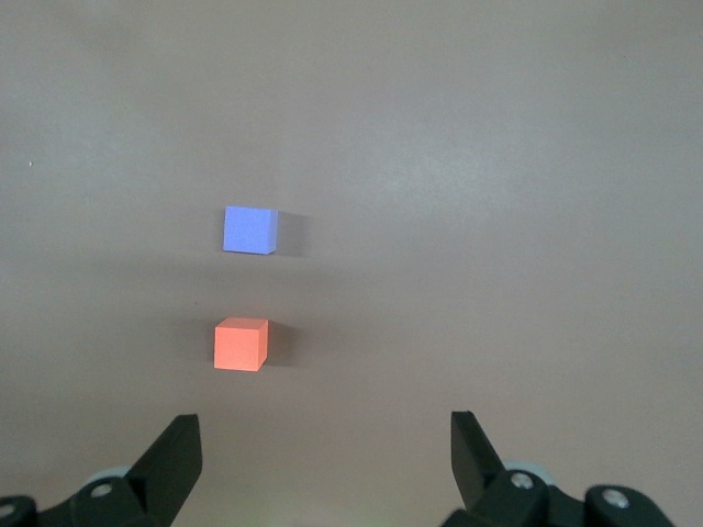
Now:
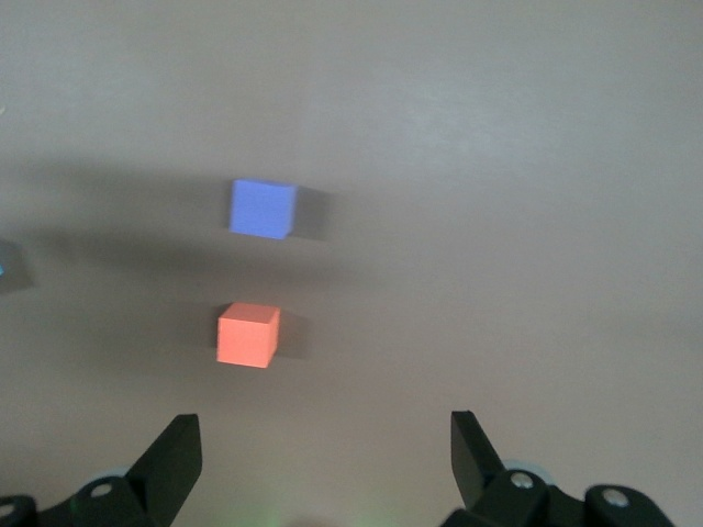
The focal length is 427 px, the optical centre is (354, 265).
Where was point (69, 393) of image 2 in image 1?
[78, 412]
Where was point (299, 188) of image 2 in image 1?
[281, 213]
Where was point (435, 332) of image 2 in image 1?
[407, 332]
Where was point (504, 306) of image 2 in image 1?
[465, 306]
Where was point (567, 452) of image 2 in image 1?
[538, 441]
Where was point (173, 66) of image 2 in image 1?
[174, 118]
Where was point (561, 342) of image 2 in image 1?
[519, 335]
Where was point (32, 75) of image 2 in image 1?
[58, 132]
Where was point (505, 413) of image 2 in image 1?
[477, 405]
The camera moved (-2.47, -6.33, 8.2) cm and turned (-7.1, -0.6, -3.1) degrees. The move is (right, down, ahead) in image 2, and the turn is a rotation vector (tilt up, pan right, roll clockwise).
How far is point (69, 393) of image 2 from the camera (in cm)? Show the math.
Match in image 1: (78, 412)
Lens distortion: small
Corrected for the turn = (78, 412) rotated by (7.1, 0.6, 3.1) degrees = (87, 340)
Parallax in y = 340 − 393 = -53 px
Pixels from centre = 340 − 265 = 75 px
Depth = (focal length × move down − pixels from centre × move ahead) ÷ parallax = (427 × (-6.33) − 75 × 8.2) ÷ (-53) = (-2702.91 − 615) ÷ (-53) = -3317.91 ÷ (-53) = 62.6 cm
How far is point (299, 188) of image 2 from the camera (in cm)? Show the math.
Match in image 1: (281, 213)
Lens distortion: small
Corrected for the turn = (281, 213) rotated by (7.1, 0.6, 3.1) degrees = (288, 154)
Parallax in y = 154 − 188 = -34 px
Pixels from centre = 154 − 265 = -111 px
Depth = (focal length × move down − pixels from centre × move ahead) ÷ parallax = (427 × (-6.33) − (-111) × 8.2) ÷ (-34) = (-2702.91 − (-910.2)) ÷ (-34) = -1792.71 ÷ (-34) = 52.7 cm
